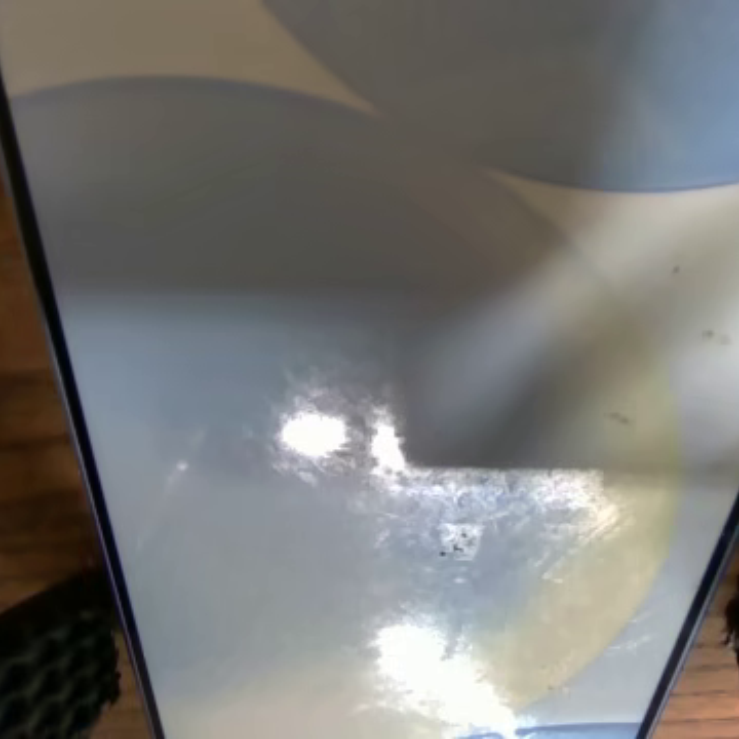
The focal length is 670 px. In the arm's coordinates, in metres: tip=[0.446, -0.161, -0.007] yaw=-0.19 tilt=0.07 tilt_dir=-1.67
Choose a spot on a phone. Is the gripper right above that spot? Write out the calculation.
Phone: pixel (444, 237)
Going straight down, the gripper lands at: (401, 606)
Gap right in the picture ≈ 0.005 m
Gap up in the picture ≈ 0.056 m
Picture right, in the arm's axes = (cos(yaw), sin(yaw)) = (cos(-0.19), sin(-0.19)) = (0.982, -0.189)
Picture up, in the arm's axes = (-sin(yaw), cos(yaw)) = (0.189, 0.982)
Move = gap right × picture right + gap up × picture up = 0.005 × (0.982, -0.189) + 0.056 × (0.189, 0.982) = (0.015, 0.054) m
New position = tip + move = (0.446, -0.161) + (0.015, 0.054) = (0.461, -0.107) m
Length of the move = √(0.015² + 0.054²) = 0.056 m
Lined up (within 0.02 m)? 0.056 ≥ 0.02, so no
